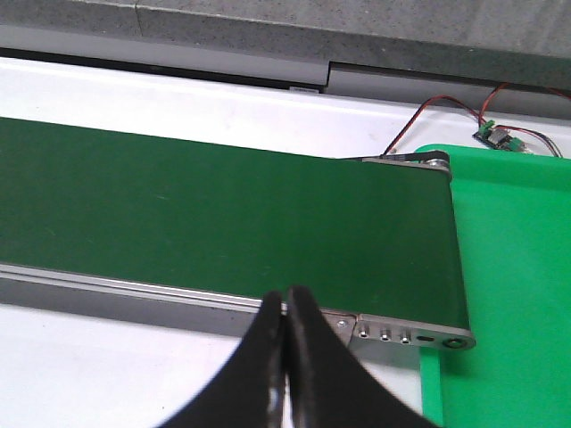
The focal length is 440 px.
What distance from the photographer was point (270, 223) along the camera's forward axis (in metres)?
0.35

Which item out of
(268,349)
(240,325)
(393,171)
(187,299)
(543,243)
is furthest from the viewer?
(543,243)

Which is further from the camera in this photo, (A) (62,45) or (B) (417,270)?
(A) (62,45)

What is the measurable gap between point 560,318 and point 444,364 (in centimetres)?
11.5

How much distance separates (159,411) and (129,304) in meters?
0.08

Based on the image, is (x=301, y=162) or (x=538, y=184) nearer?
(x=301, y=162)

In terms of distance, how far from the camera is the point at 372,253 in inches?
13.13

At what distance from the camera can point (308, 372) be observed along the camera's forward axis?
75mm

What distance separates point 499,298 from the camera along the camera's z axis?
38.5 centimetres

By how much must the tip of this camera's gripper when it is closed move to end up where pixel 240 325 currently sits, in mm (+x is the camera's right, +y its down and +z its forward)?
(-35, 62, 220)

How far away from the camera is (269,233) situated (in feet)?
1.12

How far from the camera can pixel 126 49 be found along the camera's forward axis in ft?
1.84

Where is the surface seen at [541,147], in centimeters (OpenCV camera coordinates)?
(30.0, -6.5, 51.4)

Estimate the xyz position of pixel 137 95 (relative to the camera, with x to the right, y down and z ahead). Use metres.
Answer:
(-0.179, -0.133, 0.545)

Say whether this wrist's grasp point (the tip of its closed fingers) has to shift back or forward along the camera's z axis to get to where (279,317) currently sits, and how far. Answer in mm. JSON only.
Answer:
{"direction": "back", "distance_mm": 22}

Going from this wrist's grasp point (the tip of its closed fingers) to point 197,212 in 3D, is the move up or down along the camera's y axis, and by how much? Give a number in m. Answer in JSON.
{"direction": "up", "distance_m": 0.025}

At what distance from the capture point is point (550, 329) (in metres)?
0.37

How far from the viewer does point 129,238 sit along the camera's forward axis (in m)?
0.33

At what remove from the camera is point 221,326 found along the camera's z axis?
1.133 feet

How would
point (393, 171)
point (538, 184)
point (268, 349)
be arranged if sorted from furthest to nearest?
point (538, 184), point (393, 171), point (268, 349)

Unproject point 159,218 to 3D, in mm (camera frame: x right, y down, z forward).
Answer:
(-97, 11, 346)

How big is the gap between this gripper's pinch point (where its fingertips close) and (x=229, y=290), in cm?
20.0

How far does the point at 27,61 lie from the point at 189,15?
0.797 ft

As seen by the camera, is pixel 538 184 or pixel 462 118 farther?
pixel 462 118

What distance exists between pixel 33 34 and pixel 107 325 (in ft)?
1.34

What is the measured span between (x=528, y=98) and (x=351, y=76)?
8.48 inches

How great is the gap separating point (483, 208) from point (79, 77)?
1.653 feet
